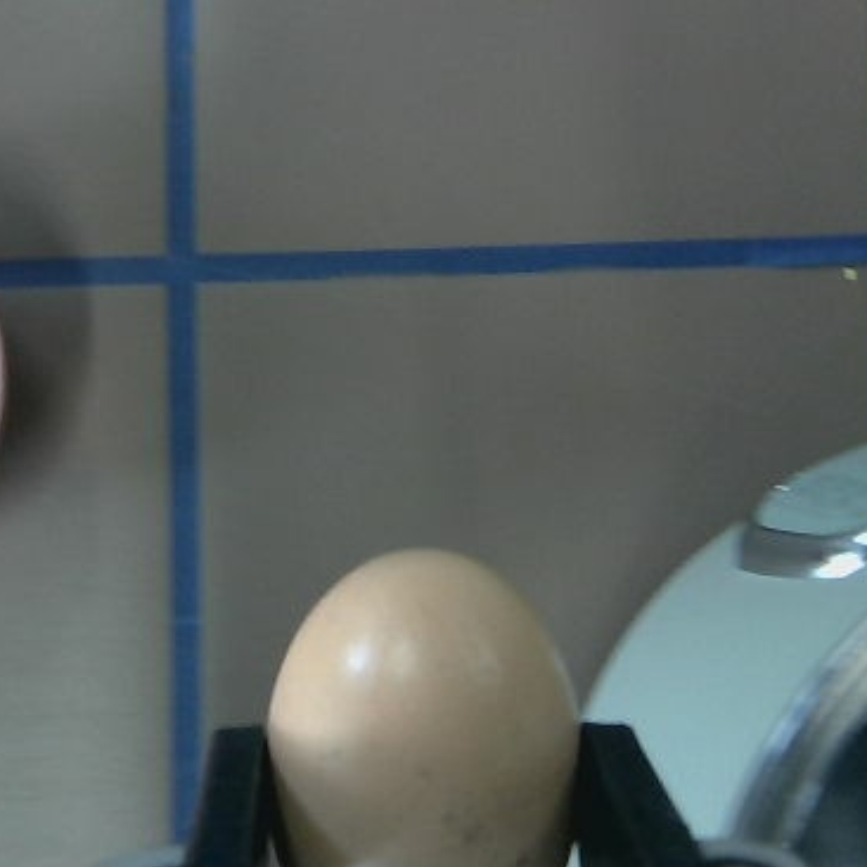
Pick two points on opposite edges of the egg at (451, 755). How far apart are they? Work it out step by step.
True size: about 4.1 cm
Endpoints: (271, 755), (576, 755)
Size in pixels = 576 - 271 = 305 px
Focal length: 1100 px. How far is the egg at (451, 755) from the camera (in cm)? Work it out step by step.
Depth = focal length * true size / size in pixels = 1100 * 4.1 / 305 = 14.8 cm
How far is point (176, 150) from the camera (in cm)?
37.3
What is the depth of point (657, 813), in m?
0.130
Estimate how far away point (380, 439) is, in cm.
36.7
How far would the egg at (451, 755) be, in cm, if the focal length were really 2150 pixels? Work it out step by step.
Depth = focal length * true size / size in pixels = 2150 * 4.1 / 305 = 28.9 cm
